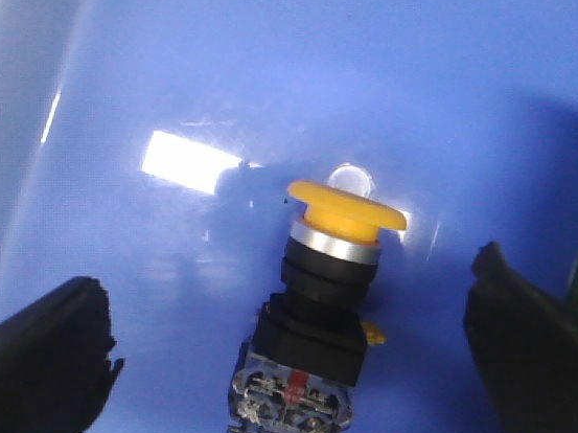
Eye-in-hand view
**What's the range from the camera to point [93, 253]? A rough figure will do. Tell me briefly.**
Looks like 18 cm.

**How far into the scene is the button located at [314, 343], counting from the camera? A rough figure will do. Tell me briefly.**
Close to 15 cm.

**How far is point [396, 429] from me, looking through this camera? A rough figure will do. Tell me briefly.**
It's 18 cm away.

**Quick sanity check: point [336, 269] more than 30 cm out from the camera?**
Nope

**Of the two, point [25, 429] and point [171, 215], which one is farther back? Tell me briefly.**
I think point [171, 215].

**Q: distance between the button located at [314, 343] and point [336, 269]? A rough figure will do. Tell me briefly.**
That's roughly 2 cm.

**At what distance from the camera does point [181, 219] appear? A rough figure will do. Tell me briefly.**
Point [181, 219] sits about 18 cm away.

